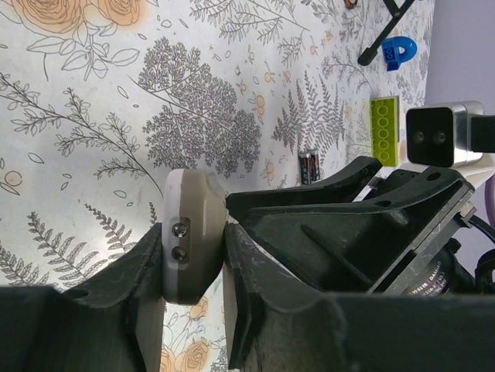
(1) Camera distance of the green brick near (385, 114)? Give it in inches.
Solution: Around 17.9 inches.
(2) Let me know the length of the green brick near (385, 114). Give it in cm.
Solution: 9.5 centimeters end to end.
